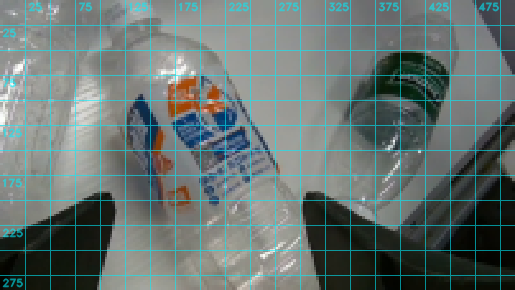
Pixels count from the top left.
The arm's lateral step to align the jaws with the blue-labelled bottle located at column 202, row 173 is 0.4 centimetres to the left.
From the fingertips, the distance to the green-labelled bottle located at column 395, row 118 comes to 18.6 centimetres.
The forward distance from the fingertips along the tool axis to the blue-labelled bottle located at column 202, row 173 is 2.6 centimetres.
